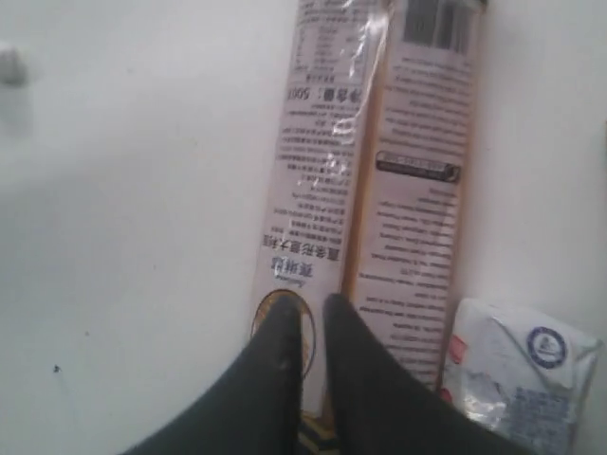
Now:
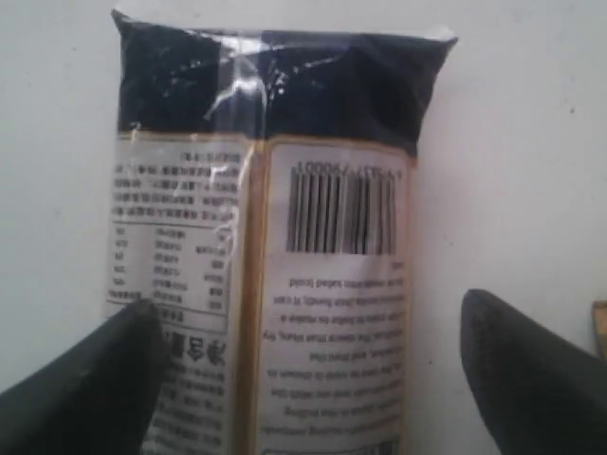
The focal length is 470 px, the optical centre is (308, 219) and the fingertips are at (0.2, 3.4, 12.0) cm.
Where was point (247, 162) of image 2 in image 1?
out of view
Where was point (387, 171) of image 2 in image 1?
[466, 5]
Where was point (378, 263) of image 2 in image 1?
[456, 57]
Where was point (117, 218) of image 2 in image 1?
[300, 25]
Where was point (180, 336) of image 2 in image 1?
[331, 89]
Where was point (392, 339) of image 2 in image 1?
[459, 106]
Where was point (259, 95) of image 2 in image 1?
out of view
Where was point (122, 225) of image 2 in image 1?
[303, 29]
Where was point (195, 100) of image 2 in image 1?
out of view
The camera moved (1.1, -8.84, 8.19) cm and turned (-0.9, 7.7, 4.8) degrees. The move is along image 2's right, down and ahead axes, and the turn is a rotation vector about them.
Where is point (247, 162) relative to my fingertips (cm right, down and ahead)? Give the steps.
Match in image 1: out of view, so can't triangulate
Estimated depth ≈ 11.6 cm
Right of the camera = (x - centre x) × depth / focal length = (247 - 308) × 11.6 / 470 = -1.5 cm
Down from the camera = (y - centre y) × depth / focal length = (162 - 219) × 11.6 / 470 = -1.4 cm
From the fingertips = (right, down, depth) - fingertips = (-1.5, -1.4, 11.6) - (0.2, 3.4, 12.0) = (-1.7, -4.8, -0.4) cm
Would the fingertips close on that exact spot? no
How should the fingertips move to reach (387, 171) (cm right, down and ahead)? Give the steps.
Match in image 1: (466, 5)
Lens distortion: small
Corrected for the turn = (466, 5) rotated by (0.9, -7.7, -4.8) degrees = (381, -6)
Disparity in y = -6 - 171 = -177 px
Pixels from centre = -6 - 219 = -225 px
Depth = (focal length × move down - pixels from centre × move ahead) / disparity = (470 × (-8.84) - (-225) × 8.19) / (-177) = (-4154.8 - (-1842.75)) / (-177) = -2312.05 / (-177) = 13.1 cm
Right of the camera = (x - centre x) × depth / focal length = (387 - 308) × 13.1 / 470 = 2.2 cm
Down from the camera = (y - centre y) × depth / focal length = (171 - 219) × 13.1 / 470 = -1.3 cm
From the fingertips = (right, down, depth) - fingertips = (2.2, -1.3, 13.1) - (0.2, 3.4, 12.0) = (2.0, -4.7, 1.1) cm
Would the fingertips close on that exact spot? no
